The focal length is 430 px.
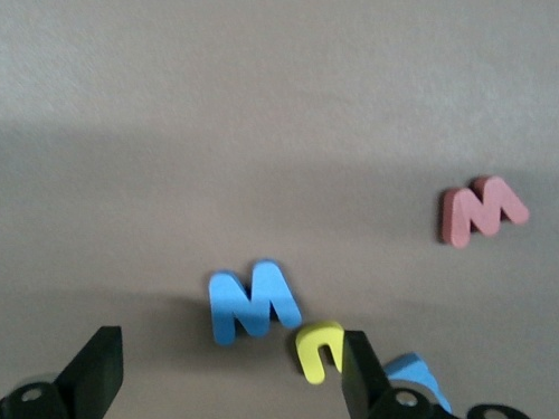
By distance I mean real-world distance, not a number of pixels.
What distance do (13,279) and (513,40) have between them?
0.775ft

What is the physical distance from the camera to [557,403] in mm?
216

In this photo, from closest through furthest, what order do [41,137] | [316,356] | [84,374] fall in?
[84,374]
[41,137]
[316,356]

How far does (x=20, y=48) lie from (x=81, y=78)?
2.6 centimetres

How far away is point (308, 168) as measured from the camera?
185 millimetres

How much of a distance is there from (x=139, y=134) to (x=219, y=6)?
6.2 cm

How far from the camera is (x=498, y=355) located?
0.684ft

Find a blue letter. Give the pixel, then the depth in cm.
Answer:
(254,303), 18.6 cm

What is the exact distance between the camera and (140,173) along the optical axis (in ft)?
0.59

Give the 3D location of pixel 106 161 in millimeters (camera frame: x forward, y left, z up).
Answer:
(177, 72, 20)

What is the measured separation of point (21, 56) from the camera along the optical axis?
0.17 meters

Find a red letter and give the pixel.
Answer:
(482,211)

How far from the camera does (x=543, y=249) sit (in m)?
0.20

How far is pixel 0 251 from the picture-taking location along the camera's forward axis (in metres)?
0.18

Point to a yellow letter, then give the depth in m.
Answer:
(310, 351), 0.192 m

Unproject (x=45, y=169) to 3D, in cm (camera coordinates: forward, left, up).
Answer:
(17.5, 9.8, 1.7)

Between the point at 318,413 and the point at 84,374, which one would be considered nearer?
the point at 84,374

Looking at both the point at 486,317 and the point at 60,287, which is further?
the point at 486,317

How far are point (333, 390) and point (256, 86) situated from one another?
5.57 inches

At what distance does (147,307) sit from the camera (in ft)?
0.62
